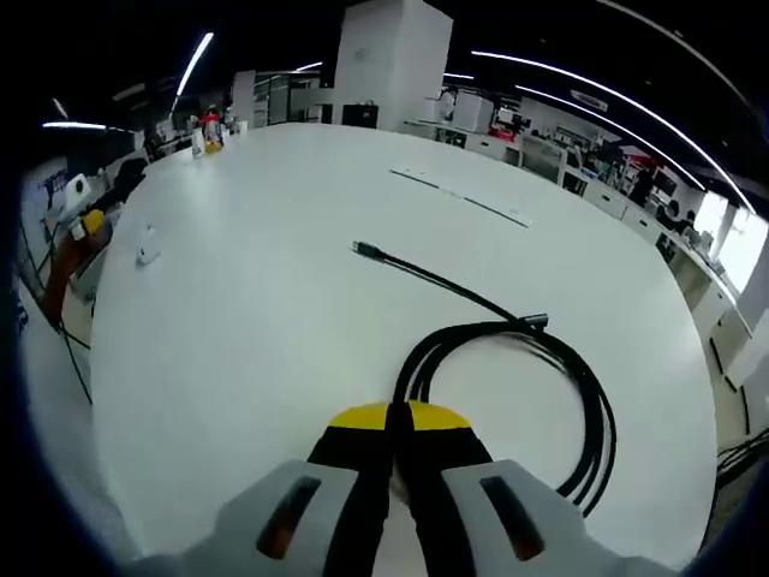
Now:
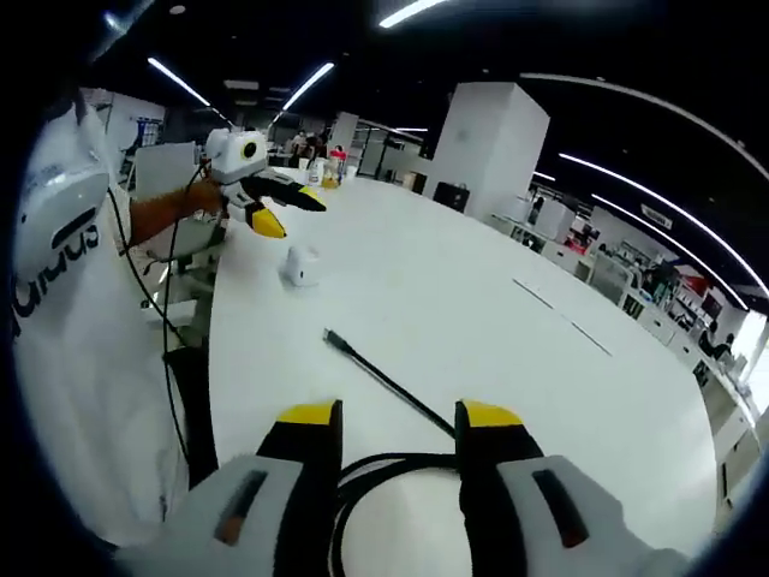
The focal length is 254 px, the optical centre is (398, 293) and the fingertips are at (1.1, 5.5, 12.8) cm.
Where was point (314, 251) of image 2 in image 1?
[150, 226]
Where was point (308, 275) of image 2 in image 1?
[150, 249]
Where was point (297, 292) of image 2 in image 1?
[148, 268]
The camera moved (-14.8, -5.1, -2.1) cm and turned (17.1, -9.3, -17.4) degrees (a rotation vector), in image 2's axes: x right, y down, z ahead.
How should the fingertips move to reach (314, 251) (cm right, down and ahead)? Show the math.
In image 1: (150, 226)
Lens distortion: too large to triangulate
Estimated depth ≈ 30.3 cm
Right of the camera ≈ -10.5 cm
Down from the camera ≈ -5.2 cm
Offset = (right, down, depth) - fingertips = (-10.5, -5.2, 30.3) - (1.1, 5.5, 12.8) = (-11.6, -10.7, 17.5) cm
Would the fingertips close on that exact spot? no
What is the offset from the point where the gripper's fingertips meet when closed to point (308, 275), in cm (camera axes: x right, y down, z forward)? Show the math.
In image 1: (150, 249)
Lens distortion: too large to triangulate
Estimated depth ≈ 28.8 cm
Right of the camera ≈ -10.7 cm
Down from the camera ≈ -2.1 cm
Offset = (right, down, depth) - fingertips = (-10.7, -2.1, 28.8) - (1.1, 5.5, 12.8) = (-11.8, -7.6, 16.0) cm
Would the fingertips close on that exact spot? no
